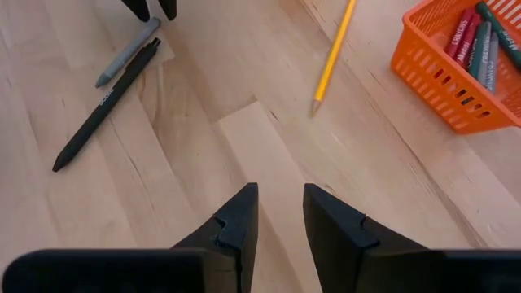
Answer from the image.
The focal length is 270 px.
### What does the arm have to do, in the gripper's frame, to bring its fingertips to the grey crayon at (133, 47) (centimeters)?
13 cm left, 6 cm up and 17 cm forward

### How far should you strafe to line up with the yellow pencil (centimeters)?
6 cm right

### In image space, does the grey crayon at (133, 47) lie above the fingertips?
yes

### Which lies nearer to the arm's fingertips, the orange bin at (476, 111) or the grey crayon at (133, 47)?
the orange bin

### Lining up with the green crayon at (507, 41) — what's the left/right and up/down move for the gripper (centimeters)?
22 cm right and 6 cm up

